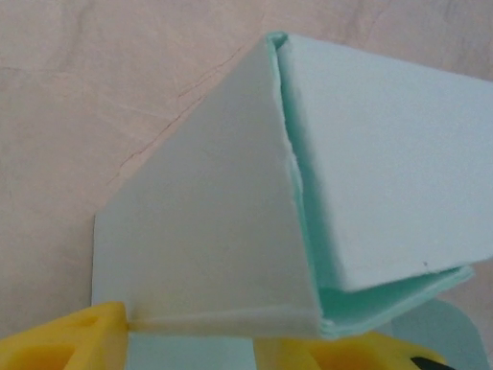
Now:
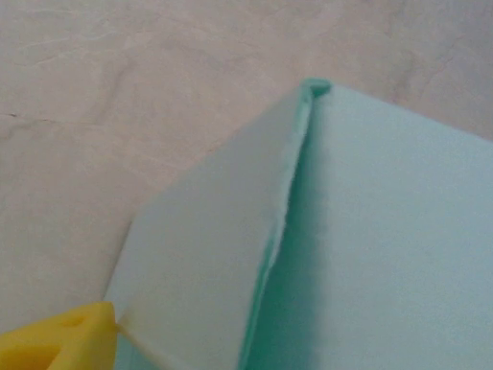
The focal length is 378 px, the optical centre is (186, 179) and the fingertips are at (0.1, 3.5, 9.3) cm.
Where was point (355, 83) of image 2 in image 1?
[311, 23]
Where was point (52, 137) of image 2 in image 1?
[18, 86]
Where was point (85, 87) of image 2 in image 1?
[46, 30]
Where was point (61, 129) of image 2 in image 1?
[27, 78]
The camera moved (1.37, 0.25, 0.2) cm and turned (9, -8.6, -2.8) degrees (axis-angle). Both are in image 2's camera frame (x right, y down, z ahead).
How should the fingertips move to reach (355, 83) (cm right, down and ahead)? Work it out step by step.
Match in image 1: (311, 23)
Lens distortion: small
With the camera's turn undone = (311, 23) rotated by (-9, 8.6, 2.8) degrees = (376, 89)
Shift in x = 376 - 355 = 21 px
Pixels from centre = 376 - 186 = 190 px
Depth = (focal length · move right - pixels from centre · move ahead) / shift = (378 · 1.37 - 190 · 0.2) / 21 = (517.86 - 38) / 21 = 479.86 / 21 = 22.9 cm
Right of the camera = (x - centre x) · depth / focal length = (355 - 186) · 22.9 / 378 = 10.2 cm
Down from the camera = (y - centre y) · depth / focal length = (83 - 179) · 22.9 / 378 = -5.8 cm
Offset = (right, down, depth) - fingertips = (10.2, -5.8, 22.9) - (0.1, 3.5, 9.3) = (10.1, -9.3, 13.6) cm
Between the fingers? no
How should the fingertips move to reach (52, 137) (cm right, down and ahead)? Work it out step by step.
Match in image 1: (18, 86)
Lens distortion: small
With the camera's turn undone = (18, 86) rotated by (-9, 8.6, 2.8) degrees = (88, 144)
Shift in x = 88 - 52 = 36 px
Pixels from centre = 88 - 186 = -98 px
Depth = (focal length · move right - pixels from centre · move ahead) / shift = (378 · 1.37 - (-98) · 0.2) / 36 = (517.86 - (-19.6)) / 36 = 537.46 / 36 = 14.9 cm
Right of the camera = (x - centre x) · depth / focal length = (52 - 186) · 14.9 / 378 = -5.3 cm
Down from the camera = (y - centre y) · depth / focal length = (137 - 179) · 14.9 / 378 = -1.7 cm
Offset = (right, down, depth) - fingertips = (-5.3, -1.7, 14.9) - (0.1, 3.5, 9.3) = (-5.4, -5.2, 5.6) cm
Between the fingers? no
